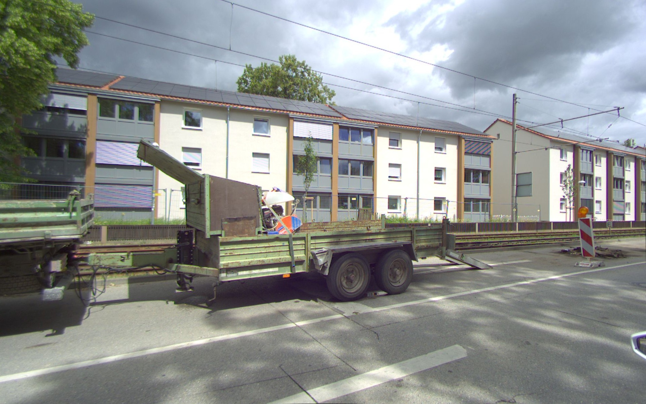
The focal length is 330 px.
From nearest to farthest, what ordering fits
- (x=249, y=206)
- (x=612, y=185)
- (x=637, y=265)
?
(x=249, y=206) < (x=637, y=265) < (x=612, y=185)

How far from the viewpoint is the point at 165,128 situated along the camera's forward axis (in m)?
22.0

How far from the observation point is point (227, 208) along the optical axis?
460 centimetres

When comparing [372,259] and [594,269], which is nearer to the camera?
[372,259]

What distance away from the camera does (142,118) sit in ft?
74.5

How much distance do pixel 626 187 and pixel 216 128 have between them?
49.7m

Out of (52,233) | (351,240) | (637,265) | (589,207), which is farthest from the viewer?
(589,207)

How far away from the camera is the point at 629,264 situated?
28.7ft

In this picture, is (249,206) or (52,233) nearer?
(52,233)

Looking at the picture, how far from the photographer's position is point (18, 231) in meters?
3.30

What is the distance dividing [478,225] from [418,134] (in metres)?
10.7

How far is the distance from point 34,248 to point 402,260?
5.13m

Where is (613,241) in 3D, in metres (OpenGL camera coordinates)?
(12.43, -1.55, -14.30)

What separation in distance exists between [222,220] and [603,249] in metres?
12.7

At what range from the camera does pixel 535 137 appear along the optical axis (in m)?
35.1

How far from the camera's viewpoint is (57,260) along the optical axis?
368 cm

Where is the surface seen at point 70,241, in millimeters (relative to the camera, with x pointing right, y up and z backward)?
(-2796, -394, -3634)

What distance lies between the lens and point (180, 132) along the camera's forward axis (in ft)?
73.1

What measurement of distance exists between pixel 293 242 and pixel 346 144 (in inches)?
860

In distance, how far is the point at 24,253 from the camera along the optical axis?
422cm

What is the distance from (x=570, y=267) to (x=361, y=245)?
6.18 meters

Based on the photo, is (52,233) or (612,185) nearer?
(52,233)

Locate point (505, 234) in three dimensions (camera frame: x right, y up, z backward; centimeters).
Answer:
(1017, -164, -1875)
